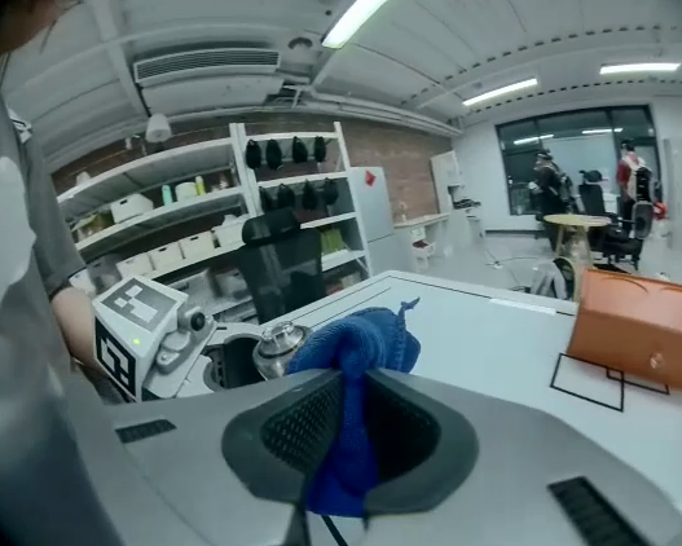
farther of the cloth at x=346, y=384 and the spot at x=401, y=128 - The spot at x=401, y=128.
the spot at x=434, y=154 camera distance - 3.65 m.
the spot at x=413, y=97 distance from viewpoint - 2.65 m.
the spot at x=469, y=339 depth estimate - 0.26 m.
